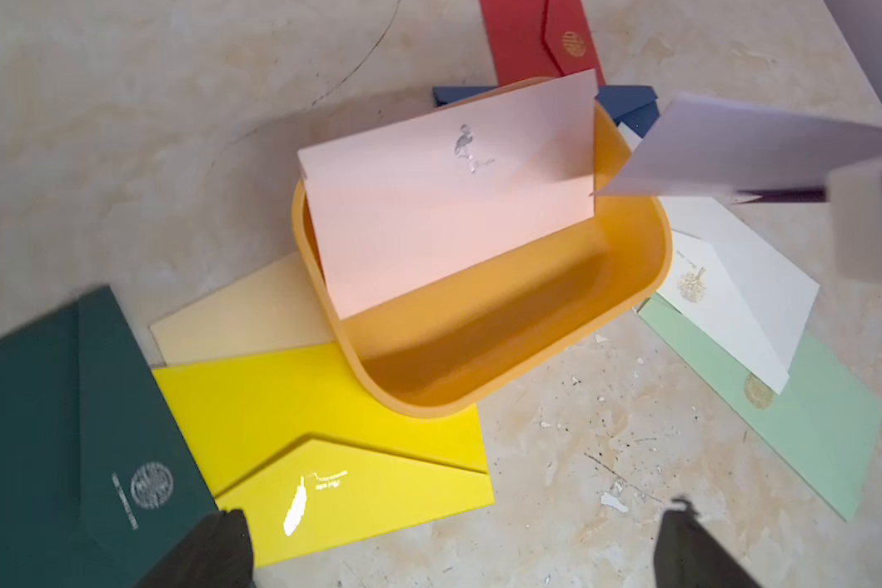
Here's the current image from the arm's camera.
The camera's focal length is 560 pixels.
Suppose the pink envelope at (x=441, y=190) and the dark green envelope at (x=68, y=491) switched positions. On which side of the pink envelope at (x=441, y=190) would the dark green envelope at (x=68, y=491) then be, right or left?
Right.
Taking error as where the robot ended minus where it should be, in image x increasing rightward: if it should be at the pink envelope at (x=441, y=190) but ended at the dark green envelope at (x=68, y=491), is the error negative or positive?
Negative.
If paint floods the photo upward from the bottom, does the pink envelope at (x=441, y=190) stay clear of it longer than the dark green envelope at (x=68, y=491)?
Yes.
If fog creeps into the image from the bottom edge, which of the dark green envelope at (x=68, y=491) or the pink envelope at (x=441, y=190) is swallowed first?
The dark green envelope.
